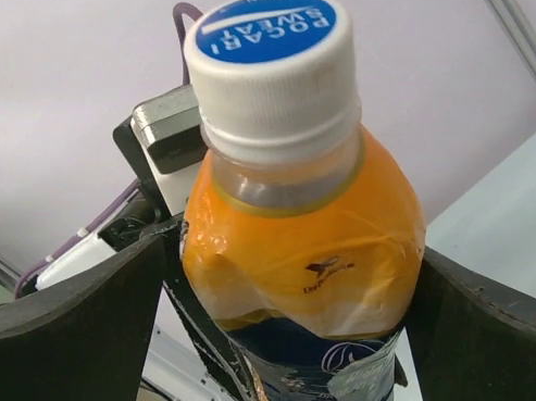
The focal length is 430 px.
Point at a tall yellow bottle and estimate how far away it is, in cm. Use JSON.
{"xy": [303, 227], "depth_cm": 9.0}
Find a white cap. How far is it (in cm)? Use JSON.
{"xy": [270, 55], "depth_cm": 6.8}
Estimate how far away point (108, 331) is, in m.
0.100
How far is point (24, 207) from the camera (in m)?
0.791
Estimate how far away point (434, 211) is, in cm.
90.2
